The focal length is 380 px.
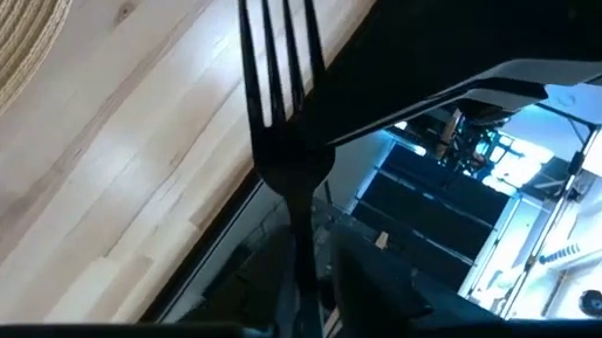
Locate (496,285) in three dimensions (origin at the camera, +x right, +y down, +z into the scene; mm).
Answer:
(1953, 1176, 3856)

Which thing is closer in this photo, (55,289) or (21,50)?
(21,50)

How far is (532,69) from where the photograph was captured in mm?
97

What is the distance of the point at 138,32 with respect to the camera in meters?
0.26

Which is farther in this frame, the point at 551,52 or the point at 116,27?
the point at 116,27

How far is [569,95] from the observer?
3.65 meters

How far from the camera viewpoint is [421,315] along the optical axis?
61mm

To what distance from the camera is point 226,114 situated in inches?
15.33

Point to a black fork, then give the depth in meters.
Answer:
(285, 147), 0.115 meters

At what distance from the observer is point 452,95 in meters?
0.12

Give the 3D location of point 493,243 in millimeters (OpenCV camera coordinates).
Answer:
(1901, 742, 3816)

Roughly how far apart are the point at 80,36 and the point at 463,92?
0.22 m

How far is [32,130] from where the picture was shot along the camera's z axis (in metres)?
0.22

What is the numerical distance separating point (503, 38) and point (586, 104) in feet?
14.27

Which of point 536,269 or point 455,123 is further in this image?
point 536,269

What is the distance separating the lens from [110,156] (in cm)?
28.5

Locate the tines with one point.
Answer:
(271, 50)

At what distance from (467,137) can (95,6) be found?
362.5 cm

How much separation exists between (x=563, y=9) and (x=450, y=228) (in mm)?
4169
